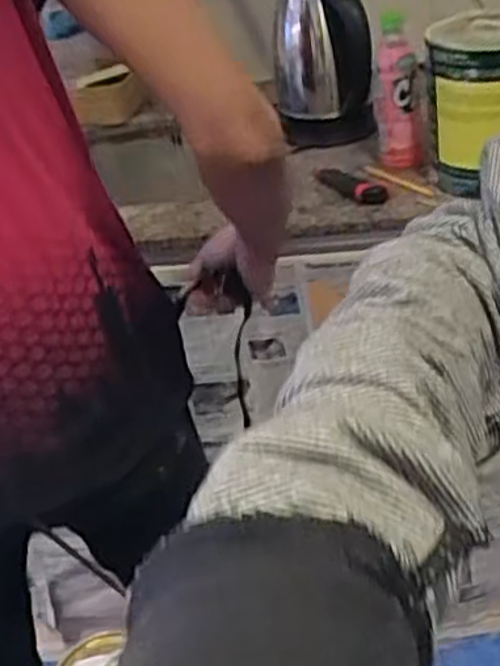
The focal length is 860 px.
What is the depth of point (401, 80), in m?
1.176
